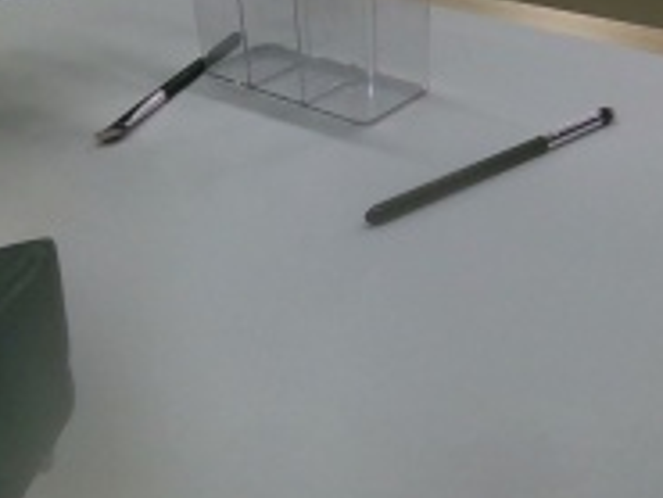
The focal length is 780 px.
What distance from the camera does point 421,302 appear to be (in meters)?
0.277

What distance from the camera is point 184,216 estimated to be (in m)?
0.333

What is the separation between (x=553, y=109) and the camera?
0.397 metres

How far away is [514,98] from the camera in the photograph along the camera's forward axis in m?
0.410

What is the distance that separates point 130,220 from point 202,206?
3.0 centimetres

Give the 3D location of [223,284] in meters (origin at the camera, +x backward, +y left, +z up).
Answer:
(-0.293, 0.039, -0.013)

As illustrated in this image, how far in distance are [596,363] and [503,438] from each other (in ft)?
0.146

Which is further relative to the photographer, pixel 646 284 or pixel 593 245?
pixel 593 245

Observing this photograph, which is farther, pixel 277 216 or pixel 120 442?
pixel 277 216

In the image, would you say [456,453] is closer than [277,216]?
Yes

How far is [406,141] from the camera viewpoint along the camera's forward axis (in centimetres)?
37.7

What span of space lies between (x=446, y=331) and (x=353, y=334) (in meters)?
0.031

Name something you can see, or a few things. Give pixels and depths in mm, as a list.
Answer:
- organizer (309, 1): 372 mm

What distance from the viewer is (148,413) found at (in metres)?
0.243

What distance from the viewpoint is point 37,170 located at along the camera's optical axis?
0.375 metres

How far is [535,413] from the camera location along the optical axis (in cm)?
23.1

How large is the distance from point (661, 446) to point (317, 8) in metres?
0.252

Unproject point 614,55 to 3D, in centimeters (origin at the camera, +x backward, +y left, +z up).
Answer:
(-45.1, -17.0, 11.6)
